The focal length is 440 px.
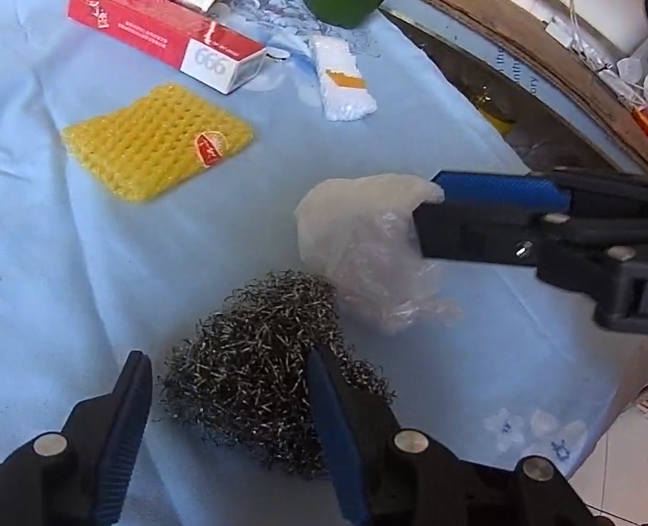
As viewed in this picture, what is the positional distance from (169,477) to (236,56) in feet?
0.71

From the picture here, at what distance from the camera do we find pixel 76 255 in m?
0.15

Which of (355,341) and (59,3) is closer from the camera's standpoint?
(355,341)

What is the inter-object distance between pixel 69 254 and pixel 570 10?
945mm

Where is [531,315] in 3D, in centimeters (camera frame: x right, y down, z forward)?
(12.1, 3.0, 23.5)

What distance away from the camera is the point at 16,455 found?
0.06m

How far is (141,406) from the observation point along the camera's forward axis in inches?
3.86

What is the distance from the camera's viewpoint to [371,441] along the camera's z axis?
0.09 meters

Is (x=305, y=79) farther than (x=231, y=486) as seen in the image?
Yes

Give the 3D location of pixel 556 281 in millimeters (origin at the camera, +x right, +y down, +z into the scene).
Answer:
(69, 6, 118)

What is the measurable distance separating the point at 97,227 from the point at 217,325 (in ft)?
0.24

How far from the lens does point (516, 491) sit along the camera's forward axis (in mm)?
71

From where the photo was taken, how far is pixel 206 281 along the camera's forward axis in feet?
0.55

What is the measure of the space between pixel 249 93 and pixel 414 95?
0.15 m

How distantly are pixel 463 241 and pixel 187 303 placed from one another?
0.10 meters

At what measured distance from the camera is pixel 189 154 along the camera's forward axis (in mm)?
185

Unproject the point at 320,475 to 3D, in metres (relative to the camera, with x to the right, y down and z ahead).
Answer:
(0.001, 0.072, 0.140)

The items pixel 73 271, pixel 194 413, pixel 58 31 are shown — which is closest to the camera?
pixel 194 413

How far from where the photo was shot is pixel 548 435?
0.18 meters

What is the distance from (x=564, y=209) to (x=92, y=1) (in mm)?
291

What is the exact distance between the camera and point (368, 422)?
0.295 feet

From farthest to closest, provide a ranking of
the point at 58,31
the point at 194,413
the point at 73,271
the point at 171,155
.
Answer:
the point at 58,31, the point at 171,155, the point at 73,271, the point at 194,413

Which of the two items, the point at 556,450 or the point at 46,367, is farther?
the point at 556,450
